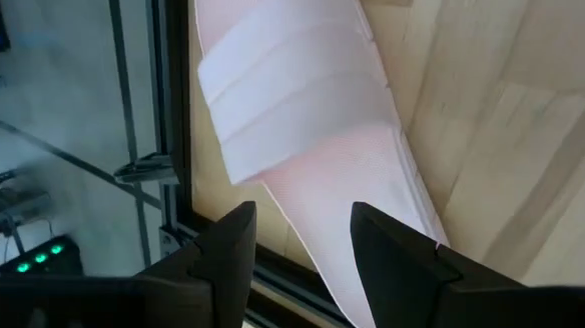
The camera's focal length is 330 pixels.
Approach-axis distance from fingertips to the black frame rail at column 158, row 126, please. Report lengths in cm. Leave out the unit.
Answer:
15.8
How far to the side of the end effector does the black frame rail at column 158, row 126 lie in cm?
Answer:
left by 10.6
